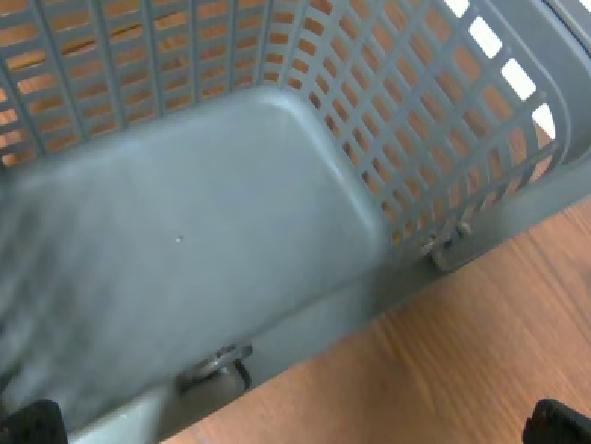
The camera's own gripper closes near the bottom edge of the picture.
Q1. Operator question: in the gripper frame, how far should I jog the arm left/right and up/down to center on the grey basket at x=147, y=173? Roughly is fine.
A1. Left 14 centimeters, down 6 centimeters.

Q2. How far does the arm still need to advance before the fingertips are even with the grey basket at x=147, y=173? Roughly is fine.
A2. 38 centimeters.

